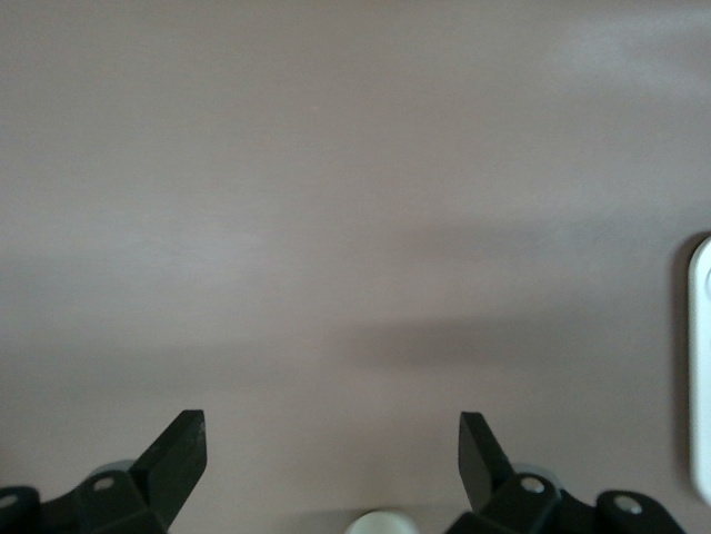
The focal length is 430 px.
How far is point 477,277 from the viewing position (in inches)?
13.28

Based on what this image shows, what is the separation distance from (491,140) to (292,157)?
154mm

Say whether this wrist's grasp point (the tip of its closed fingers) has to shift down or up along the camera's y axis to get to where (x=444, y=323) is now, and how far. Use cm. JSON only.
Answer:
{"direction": "up", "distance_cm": 2.2}

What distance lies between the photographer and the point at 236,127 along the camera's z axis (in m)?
0.331

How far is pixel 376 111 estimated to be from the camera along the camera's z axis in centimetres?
33.0

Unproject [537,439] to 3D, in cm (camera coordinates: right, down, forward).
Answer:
(14.3, 13.5, 34.4)

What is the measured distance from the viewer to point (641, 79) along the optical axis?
1.081ft

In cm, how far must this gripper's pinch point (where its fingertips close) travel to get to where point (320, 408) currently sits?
18.6

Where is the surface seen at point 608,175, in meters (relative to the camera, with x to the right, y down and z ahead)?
(0.194, -0.075, 0.333)

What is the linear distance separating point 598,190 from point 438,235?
13.0cm

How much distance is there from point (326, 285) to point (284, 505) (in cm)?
18.2

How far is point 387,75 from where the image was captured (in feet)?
1.080

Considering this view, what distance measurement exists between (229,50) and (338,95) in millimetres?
90

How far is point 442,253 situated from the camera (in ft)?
1.103

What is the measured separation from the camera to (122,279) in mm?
337

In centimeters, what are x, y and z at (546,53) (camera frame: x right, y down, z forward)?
(14.4, -16.7, 32.8)

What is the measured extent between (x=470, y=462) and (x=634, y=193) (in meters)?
0.295

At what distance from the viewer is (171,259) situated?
1.103ft

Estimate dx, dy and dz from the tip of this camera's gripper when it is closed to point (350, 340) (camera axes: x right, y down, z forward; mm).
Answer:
(4, -8, 176)

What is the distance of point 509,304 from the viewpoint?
33.9 cm

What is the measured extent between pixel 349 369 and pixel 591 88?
11.36 inches

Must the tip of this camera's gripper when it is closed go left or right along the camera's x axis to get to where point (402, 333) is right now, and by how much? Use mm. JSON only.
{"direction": "right", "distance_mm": 45}
